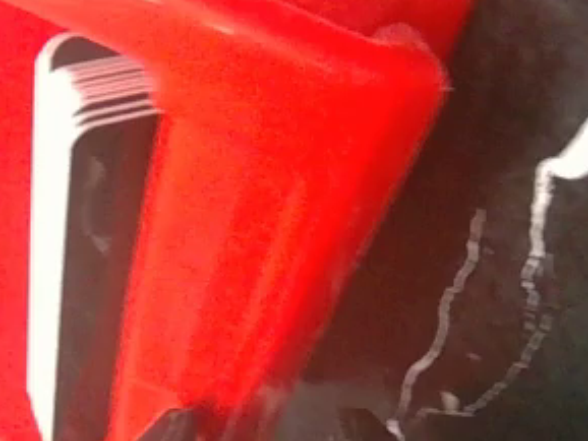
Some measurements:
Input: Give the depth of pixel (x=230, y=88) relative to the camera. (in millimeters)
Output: 96 mm
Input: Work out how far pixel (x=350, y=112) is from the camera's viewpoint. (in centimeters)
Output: 9.3 cm
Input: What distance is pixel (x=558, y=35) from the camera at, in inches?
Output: 4.3 in
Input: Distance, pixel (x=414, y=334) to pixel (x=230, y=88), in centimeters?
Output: 6.5 cm
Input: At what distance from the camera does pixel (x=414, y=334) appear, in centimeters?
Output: 14.5 cm
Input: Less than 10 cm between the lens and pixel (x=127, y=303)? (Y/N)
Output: N
